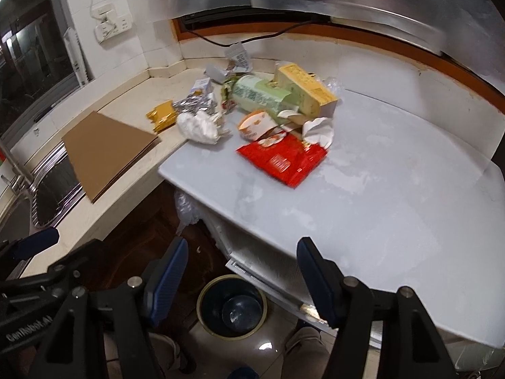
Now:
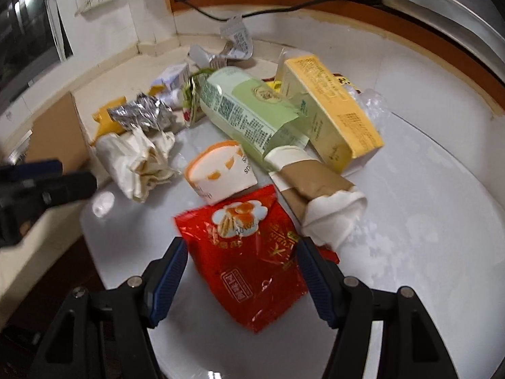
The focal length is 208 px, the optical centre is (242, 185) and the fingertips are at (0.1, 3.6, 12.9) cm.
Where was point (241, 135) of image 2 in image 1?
[264, 106]
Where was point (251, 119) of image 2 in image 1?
[268, 97]
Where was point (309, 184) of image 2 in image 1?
[302, 120]
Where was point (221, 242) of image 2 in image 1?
[266, 148]
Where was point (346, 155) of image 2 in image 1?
[317, 106]
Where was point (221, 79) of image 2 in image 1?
[246, 81]
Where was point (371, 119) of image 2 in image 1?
[332, 92]
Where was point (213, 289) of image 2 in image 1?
[266, 171]
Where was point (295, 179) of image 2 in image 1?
[294, 120]
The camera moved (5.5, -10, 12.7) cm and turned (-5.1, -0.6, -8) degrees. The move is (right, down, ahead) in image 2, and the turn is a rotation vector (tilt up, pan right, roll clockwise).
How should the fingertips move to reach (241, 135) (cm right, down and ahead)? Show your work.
Same point in image 1: (264, 106)
Lens distortion: too large to triangulate
Depth by eye ~ 16.3 cm
Right of the camera = (x - centre x) * depth / focal length = (241 - 242) * 16.3 / 208 = -0.1 cm
Down from the camera = (y - centre y) * depth / focal length = (135 - 185) * 16.3 / 208 = -3.9 cm
From the fingertips = (right, down, depth) - fingertips = (-0.1, -3.9, 16.3) - (0.1, 3.6, 12.9) = (-0.2, -7.5, 3.4) cm
Between the fingers? no
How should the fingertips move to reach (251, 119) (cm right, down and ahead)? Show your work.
Same point in image 1: (268, 97)
Lens distortion: too large to triangulate
Depth by eye ~ 15.3 cm
Right of the camera ~ 0.7 cm
Down from the camera ~ -5.0 cm
From the fingertips = (right, down, depth) - fingertips = (0.7, -5.0, 15.3) - (0.1, 3.6, 12.9) = (0.6, -8.6, 2.4) cm
Between the fingers? no
